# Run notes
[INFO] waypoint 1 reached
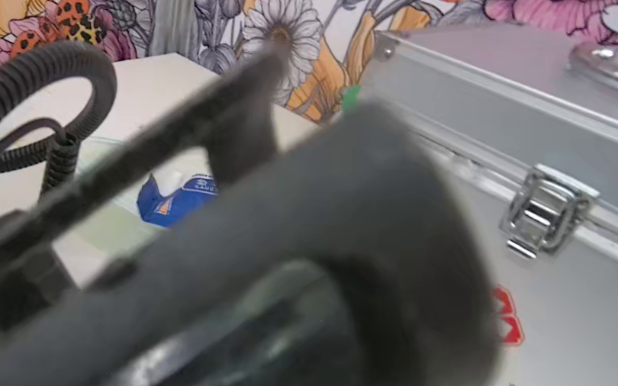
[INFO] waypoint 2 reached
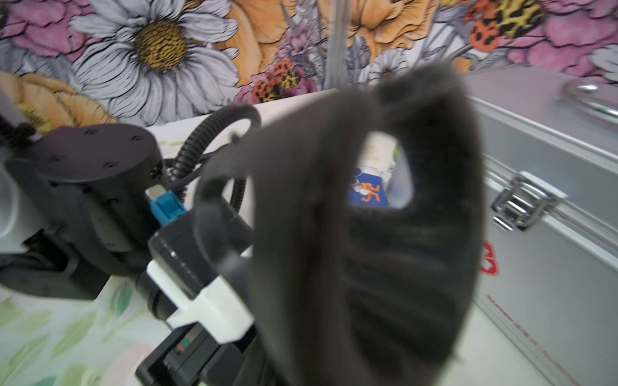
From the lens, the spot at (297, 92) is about 655 millimeters away.
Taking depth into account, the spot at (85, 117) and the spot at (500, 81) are 692 millimeters apart.
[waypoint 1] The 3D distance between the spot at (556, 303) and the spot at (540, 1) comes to 314 millimeters.
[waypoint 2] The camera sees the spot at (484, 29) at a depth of 348 millimeters.
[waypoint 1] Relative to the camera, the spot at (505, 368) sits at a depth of 340 millimeters.
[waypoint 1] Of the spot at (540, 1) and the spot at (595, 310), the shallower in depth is the spot at (595, 310).
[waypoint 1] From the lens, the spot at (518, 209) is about 314 millimeters away.
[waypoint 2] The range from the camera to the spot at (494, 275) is 195 millimeters.
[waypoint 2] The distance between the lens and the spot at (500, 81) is 207 millimeters.
